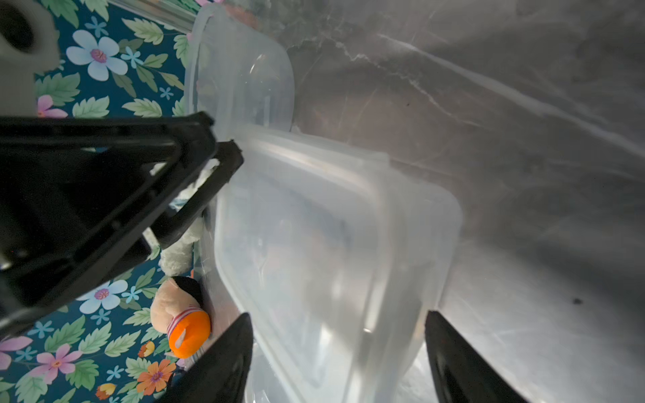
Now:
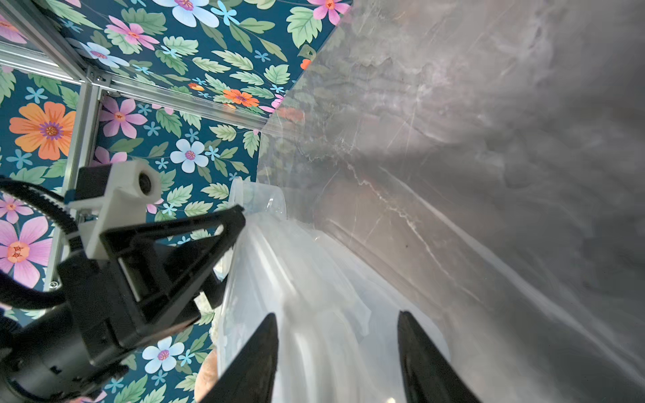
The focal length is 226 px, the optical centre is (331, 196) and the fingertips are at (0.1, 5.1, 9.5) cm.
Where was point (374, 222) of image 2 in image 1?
[369, 94]
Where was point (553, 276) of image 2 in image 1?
[548, 82]
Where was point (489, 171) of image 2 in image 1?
[502, 7]
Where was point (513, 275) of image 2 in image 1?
[513, 93]
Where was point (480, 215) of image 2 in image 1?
[487, 51]
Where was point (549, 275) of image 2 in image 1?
[544, 82]
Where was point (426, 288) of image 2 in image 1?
[427, 135]
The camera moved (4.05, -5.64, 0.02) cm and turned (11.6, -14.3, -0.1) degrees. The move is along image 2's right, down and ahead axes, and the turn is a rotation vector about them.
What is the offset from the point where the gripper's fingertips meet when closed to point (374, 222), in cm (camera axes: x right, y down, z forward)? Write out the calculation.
Match in image 1: (369, 94)
Lens distortion: small, but non-square pixels can throw off triangulation
Depth by eye ≈ 17.2 cm
Right of the camera ≈ 3.2 cm
Down from the camera ≈ 1.8 cm
Offset = (right, down, depth) - fingertips = (3.2, 1.8, 17.2) - (0.1, 5.1, 9.5) = (3.1, -3.3, 7.7) cm
If I closed now, would that point be between the fingertips? no
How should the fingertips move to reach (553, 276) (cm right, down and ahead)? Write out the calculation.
Match in image 1: (548, 82)
Lens distortion: small
Without the rotation = (548, 82) rotated by (-11.6, 14.3, 0.1) degrees = (661, 108)
Shift in y = 108 - 276 = -168 px
Pixels from centre = 108 - 196 = -88 px
Depth = (focal length × move down - pixels from centre × move ahead) / shift = (226 × (-5.64) - (-88) × 0.02) / (-168) = (-1274.64 - (-1.76)) / (-168) = -1272.88 / (-168) = 7.6 cm
Right of the camera ≈ 7.4 cm
Down from the camera ≈ 2.5 cm
Offset = (right, down, depth) - fingertips = (7.4, 2.5, 7.6) - (0.1, 5.1, 9.5) = (7.3, -2.6, -1.9) cm
If I closed now, would that point be between the fingertips? no
